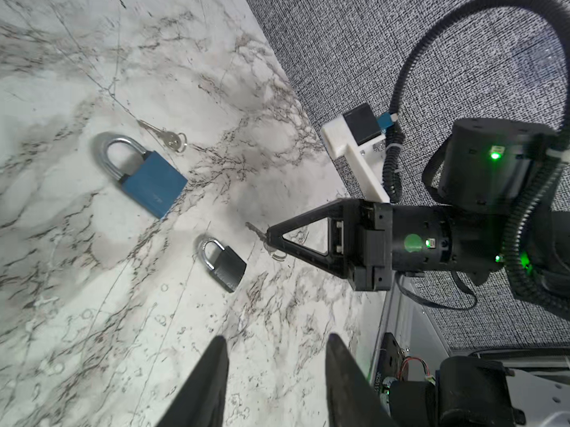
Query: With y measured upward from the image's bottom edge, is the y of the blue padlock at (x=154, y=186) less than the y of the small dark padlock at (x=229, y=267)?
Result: no
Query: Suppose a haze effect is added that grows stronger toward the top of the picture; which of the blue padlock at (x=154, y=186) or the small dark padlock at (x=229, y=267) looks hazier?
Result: the blue padlock
